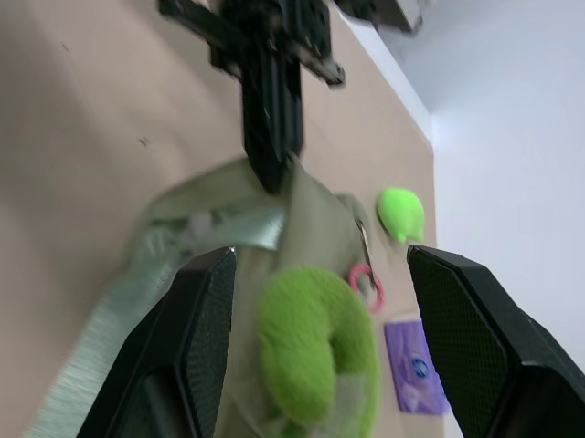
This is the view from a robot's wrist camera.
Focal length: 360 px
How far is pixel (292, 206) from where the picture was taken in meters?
0.161

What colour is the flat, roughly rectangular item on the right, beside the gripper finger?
It is purple.

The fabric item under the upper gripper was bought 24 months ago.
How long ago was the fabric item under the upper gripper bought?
24 months ago.

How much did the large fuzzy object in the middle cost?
Can't tell from the photo.

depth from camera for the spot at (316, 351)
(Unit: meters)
0.111

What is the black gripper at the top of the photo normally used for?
It is used for grasping and holding objects.

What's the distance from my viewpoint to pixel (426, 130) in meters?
0.830

